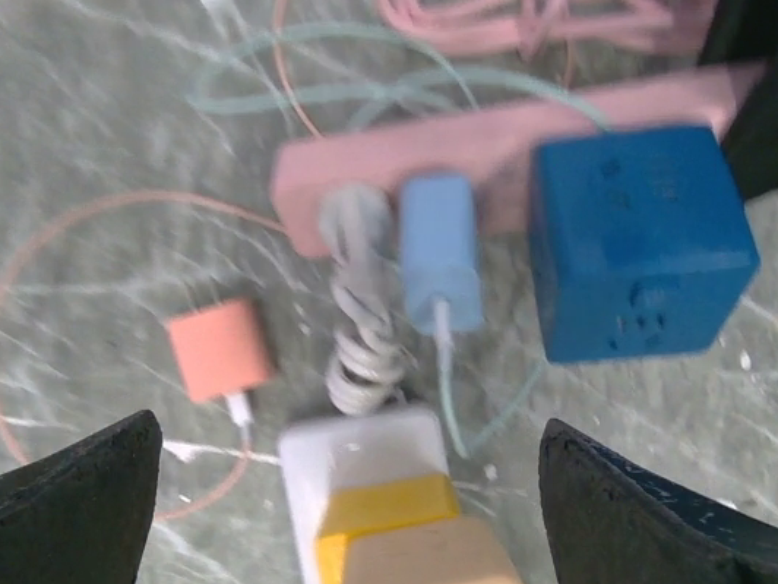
**Question:** If the items were numbered upward starting from the bottom of the picture, which of the pink power strip or the light blue plug gets the smaller number?
Options: the light blue plug | the pink power strip
**Answer:** the light blue plug

**Question:** If I widen the canvas only on the side opposite where the pink power strip lies relative to the gripper, do I extend the left or right edge?
Options: left | right
**Answer:** left

